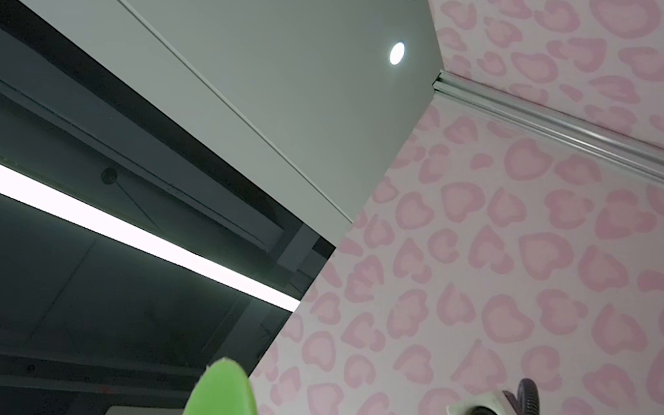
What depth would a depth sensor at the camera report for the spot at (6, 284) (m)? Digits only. 2.28
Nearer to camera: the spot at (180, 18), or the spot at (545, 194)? spot at (545, 194)
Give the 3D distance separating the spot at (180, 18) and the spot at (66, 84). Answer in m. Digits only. 0.66
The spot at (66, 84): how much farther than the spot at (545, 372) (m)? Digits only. 1.08
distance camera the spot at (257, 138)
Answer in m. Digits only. 2.18
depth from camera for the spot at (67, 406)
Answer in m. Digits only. 2.51
